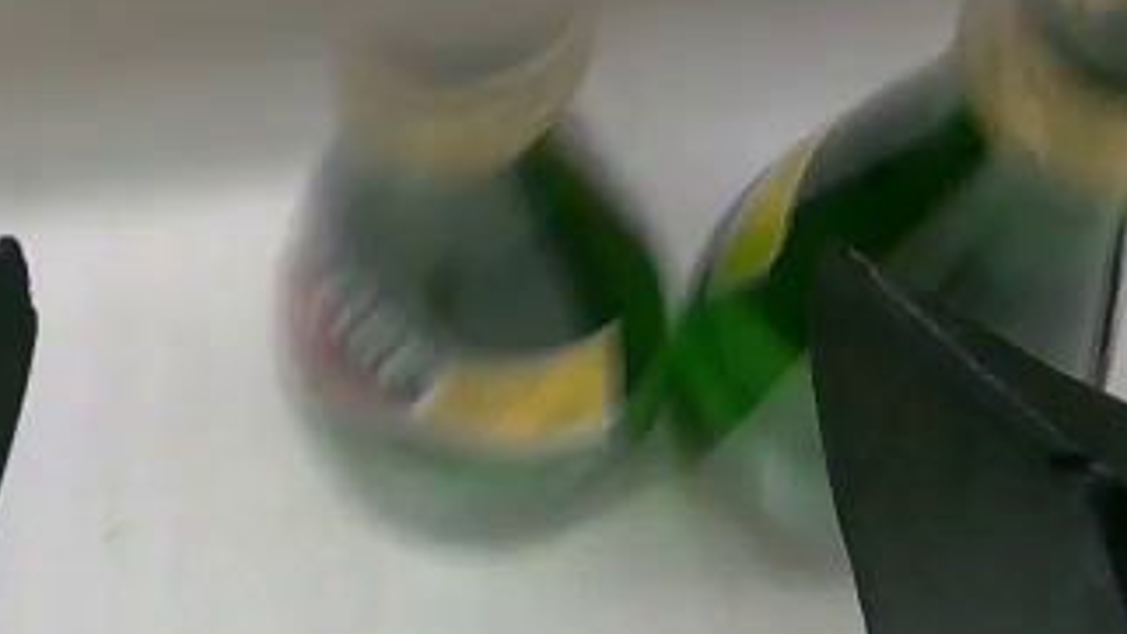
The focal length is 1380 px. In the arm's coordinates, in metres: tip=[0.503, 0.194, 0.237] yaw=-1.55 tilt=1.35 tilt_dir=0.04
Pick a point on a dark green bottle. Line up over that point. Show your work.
Dark green bottle: at (981, 176)
Where the gripper would land: (443, 379)
Error right in the picture ≈ 0.064 m
Error up in the picture ≈ 0.015 m
Picture right, in the arm's axes = (cos(yaw), sin(yaw)) = (cos(-1.55), sin(-1.55)) = (0.021, -1.000)
Picture up, in the arm's axes = (-sin(yaw), cos(yaw)) = (1.000, 0.021)
Move = error right · picture right + error up · picture up = 0.064 · (0.021, -1.000) + 0.015 · (1.000, 0.021) = (0.016, -0.064) m
Goal = tip + move = (0.503, 0.194) + (0.016, -0.064) = (0.519, 0.130) m
Distance to move = √(0.016² + (-0.064)²) = 0.066 m
Lined up before the move (within 0.02 m)? 0.066 ≥ 0.02, so no
